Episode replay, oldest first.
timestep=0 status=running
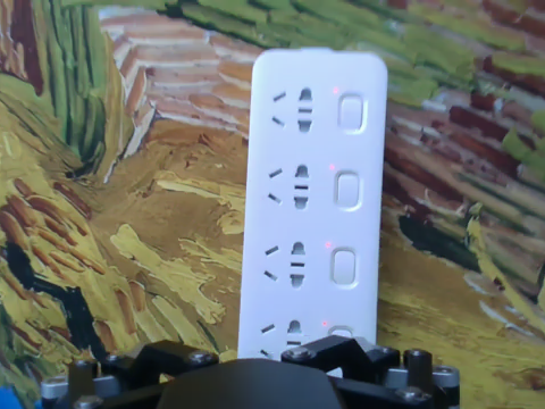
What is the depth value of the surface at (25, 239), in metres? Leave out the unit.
0.303
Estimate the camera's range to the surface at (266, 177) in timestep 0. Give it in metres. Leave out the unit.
0.278
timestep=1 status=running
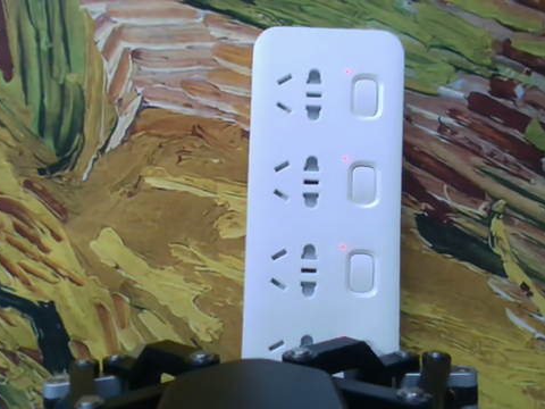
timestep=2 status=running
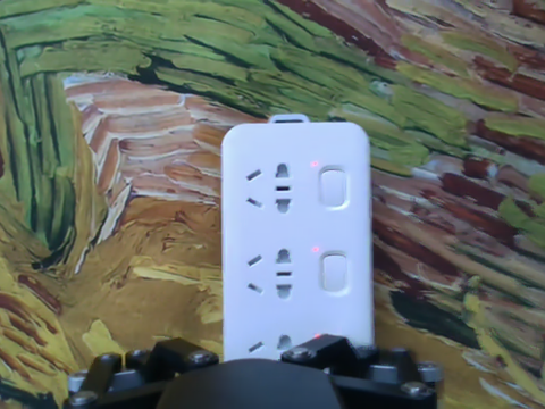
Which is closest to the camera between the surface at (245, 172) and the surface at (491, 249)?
surface at (245, 172)
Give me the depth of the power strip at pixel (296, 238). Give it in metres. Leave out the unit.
0.244
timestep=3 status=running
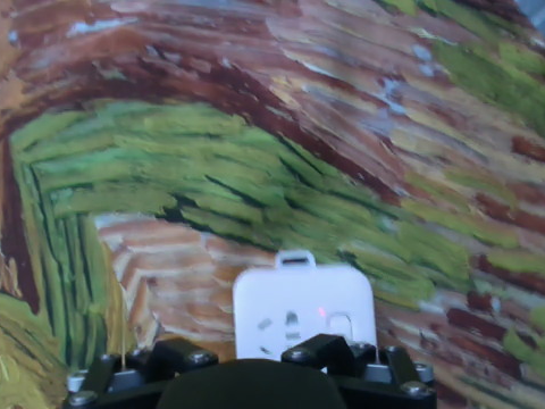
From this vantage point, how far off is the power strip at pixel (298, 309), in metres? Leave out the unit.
0.276
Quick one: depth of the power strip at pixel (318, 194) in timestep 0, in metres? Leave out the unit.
0.278
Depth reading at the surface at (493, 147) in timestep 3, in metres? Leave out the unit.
0.312
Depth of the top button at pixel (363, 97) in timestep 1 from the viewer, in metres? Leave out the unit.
0.249
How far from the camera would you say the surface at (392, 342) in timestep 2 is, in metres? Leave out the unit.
0.287
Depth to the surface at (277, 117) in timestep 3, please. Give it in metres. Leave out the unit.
0.304
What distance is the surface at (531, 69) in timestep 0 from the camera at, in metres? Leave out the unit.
0.306
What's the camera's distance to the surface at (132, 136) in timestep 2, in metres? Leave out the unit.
0.280
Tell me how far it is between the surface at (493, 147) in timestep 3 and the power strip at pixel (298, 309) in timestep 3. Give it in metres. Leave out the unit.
0.153
